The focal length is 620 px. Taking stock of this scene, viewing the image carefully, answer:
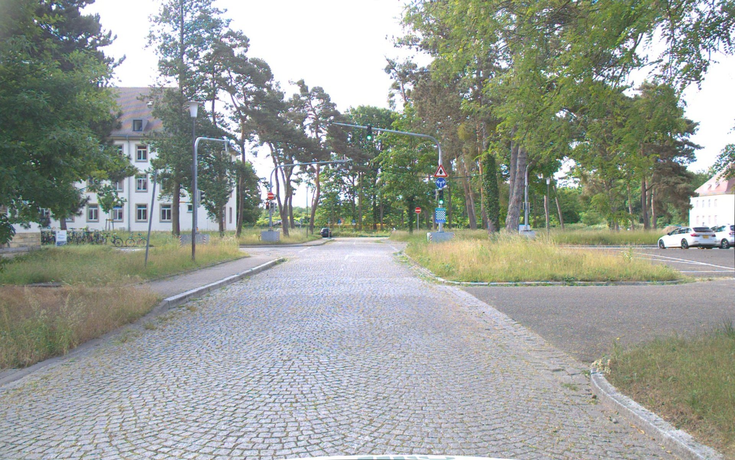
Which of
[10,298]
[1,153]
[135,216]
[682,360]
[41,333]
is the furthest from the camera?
[135,216]

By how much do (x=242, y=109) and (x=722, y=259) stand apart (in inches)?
1548

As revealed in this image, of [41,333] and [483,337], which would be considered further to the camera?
[483,337]

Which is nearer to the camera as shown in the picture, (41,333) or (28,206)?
(41,333)

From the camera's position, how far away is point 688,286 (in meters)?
15.8

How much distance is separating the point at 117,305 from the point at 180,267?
9.10 metres

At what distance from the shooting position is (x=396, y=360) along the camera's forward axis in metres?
7.17

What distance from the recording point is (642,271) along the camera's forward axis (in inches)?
683

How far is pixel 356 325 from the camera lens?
376 inches

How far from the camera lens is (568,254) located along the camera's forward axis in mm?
18931

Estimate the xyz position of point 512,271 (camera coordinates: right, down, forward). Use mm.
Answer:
(3895, 1228, 17398)

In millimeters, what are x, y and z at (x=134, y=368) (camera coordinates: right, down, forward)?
(-2684, 1526, 6944)

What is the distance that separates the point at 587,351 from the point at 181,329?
5866 millimetres

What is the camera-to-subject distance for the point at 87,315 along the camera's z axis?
8753 millimetres

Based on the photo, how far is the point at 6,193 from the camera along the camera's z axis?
8.80 meters

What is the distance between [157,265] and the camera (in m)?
17.9

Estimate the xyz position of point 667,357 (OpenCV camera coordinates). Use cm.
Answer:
(298, 126, 628)

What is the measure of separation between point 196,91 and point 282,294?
1602 inches

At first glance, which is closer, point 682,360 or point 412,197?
point 682,360

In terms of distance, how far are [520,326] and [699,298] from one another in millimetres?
4928

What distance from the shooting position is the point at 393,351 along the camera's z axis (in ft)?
24.9

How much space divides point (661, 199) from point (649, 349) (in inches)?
2330

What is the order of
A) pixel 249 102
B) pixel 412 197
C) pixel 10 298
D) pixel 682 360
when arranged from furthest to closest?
pixel 412 197
pixel 249 102
pixel 10 298
pixel 682 360
